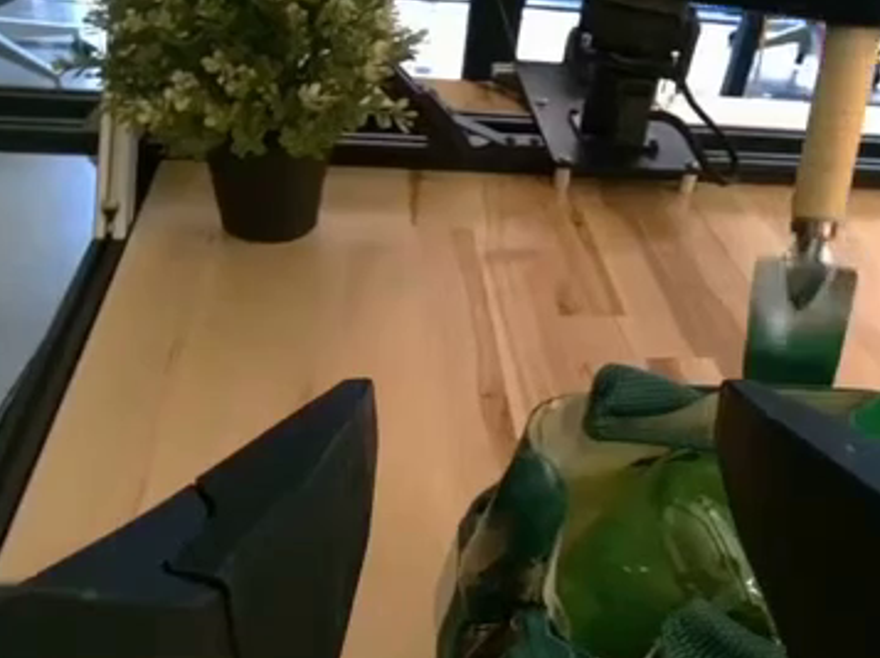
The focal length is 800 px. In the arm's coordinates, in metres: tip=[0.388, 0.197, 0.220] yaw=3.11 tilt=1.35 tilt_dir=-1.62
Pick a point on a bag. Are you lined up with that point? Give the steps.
Bag: pixel (605, 607)
Spot straight below the gripper: below the image
Offset right in the image ≈ 0.022 m
Offset up in the image ≈ 0.034 m
Image right, in the arm's axes = (cos(yaw), sin(yaw)) = (cos(3.11), sin(3.11)) = (-1.000, 0.032)
Image up, in the arm's axes = (-sin(yaw), cos(yaw)) = (-0.032, -1.000)
Move = offset right × image right + offset up × image up = 0.022 × (-1.000, 0.032) + 0.034 × (-0.032, -1.000) = (-0.023, -0.033) m
New position = tip + move = (0.388, 0.197) + (-0.023, -0.033) = (0.365, 0.164) m
Length of the move = √((-0.023)² + (-0.033)²) = 0.040 m
Lined up (within 0.02 m)? 0.040 ≥ 0.02, so no
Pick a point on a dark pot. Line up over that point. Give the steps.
Dark pot: pixel (269, 183)
Spot straight below the gripper: below the image
Offset right in the image ≈ -0.138 m
Offset up in the image ≈ 0.364 m
Image right, in the arm's axes = (cos(yaw), sin(yaw)) = (cos(3.11), sin(3.11)) = (-1.000, 0.032)
Image up, in the arm's axes = (-sin(yaw), cos(yaw)) = (-0.032, -1.000)
Move = offset right × image right + offset up × image up = -0.138 × (-1.000, 0.032) + 0.364 × (-0.032, -1.000) = (0.126, -0.368) m
New position = tip + move = (0.388, 0.197) + (0.126, -0.368) = (0.514, -0.171) m
Length of the move = √(0.126² + (-0.368)²) = 0.389 m
Lined up to begin with (within 0.02 m)? 0.389 ≥ 0.02, so no
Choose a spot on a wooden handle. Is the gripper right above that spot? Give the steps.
Wooden handle: pixel (851, 48)
Spot straight below the gripper: below the image
Offset right in the image ≈ 0.096 m
Offset up in the image ≈ 0.151 m
Image right, in the arm's axes = (cos(yaw), sin(yaw)) = (cos(3.11), sin(3.11)) = (-1.000, 0.032)
Image up, in the arm's axes = (-sin(yaw), cos(yaw)) = (-0.032, -1.000)
Move = offset right × image right + offset up × image up = 0.096 × (-1.000, 0.032) + 0.151 × (-0.032, -1.000) = (-0.101, -0.148) m
New position = tip + move = (0.388, 0.197) + (-0.101, -0.148) = (0.287, 0.049) m
Length of the move = √((-0.101)² + (-0.148)²) = 0.179 m
Lined up (within 0.02 m)? 0.179 ≥ 0.02, so no
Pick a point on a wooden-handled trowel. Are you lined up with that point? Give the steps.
Wooden-handled trowel: pixel (812, 299)
Spot straight below the gripper: below the image
Offset right in the image ≈ 0.096 m
Offset up in the image ≈ 0.127 m
Image right, in the arm's axes = (cos(yaw), sin(yaw)) = (cos(3.11), sin(3.11)) = (-1.000, 0.032)
Image up, in the arm's axes = (-sin(yaw), cos(yaw)) = (-0.032, -1.000)
Move = offset right × image right + offset up × image up = 0.096 × (-1.000, 0.032) + 0.127 × (-0.032, -1.000) = (-0.100, -0.124) m
New position = tip + move = (0.388, 0.197) + (-0.100, -0.124) = (0.288, 0.073) m
Length of the move = √((-0.100)² + (-0.124)²) = 0.159 m
Lined up (within 0.02 m)? 0.159 ≥ 0.02, so no
